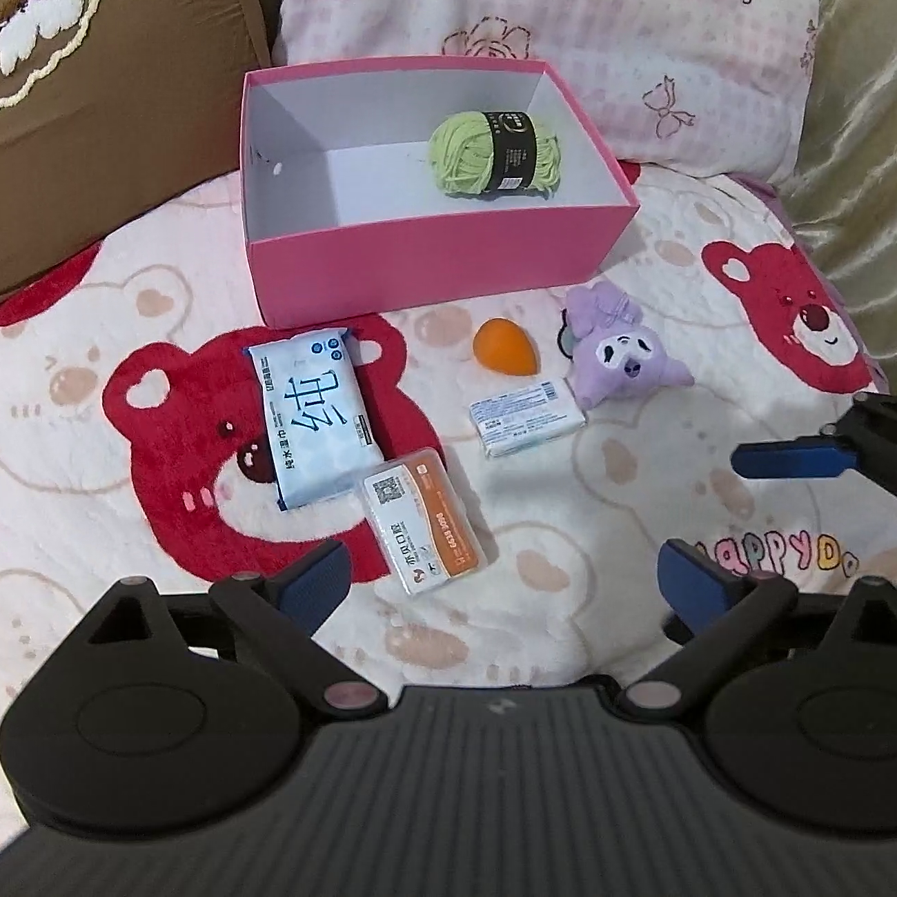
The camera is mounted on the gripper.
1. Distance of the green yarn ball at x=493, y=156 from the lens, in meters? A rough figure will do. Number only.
0.41
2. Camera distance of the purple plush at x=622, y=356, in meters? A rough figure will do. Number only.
0.40
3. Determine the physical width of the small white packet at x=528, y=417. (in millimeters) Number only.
43
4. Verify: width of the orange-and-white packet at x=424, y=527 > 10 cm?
no
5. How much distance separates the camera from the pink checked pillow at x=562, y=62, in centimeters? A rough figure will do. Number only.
43
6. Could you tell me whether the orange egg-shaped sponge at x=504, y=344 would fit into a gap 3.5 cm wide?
no
